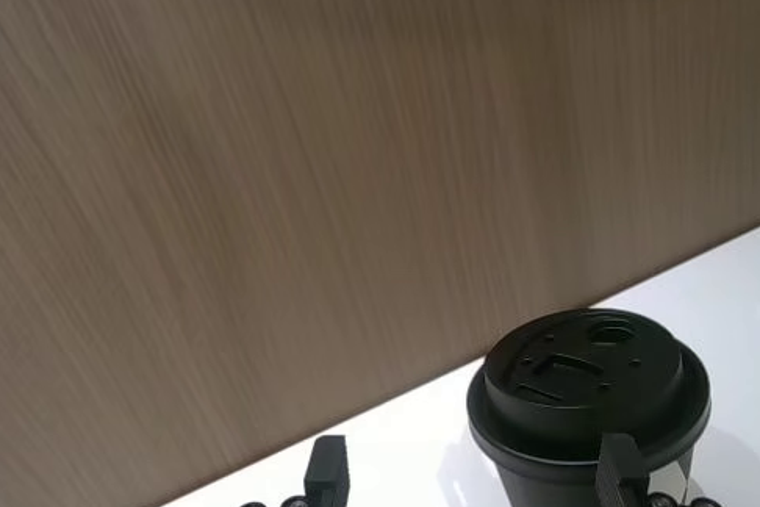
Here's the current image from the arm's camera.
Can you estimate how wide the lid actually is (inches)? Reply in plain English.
It's about 3.4 inches across.
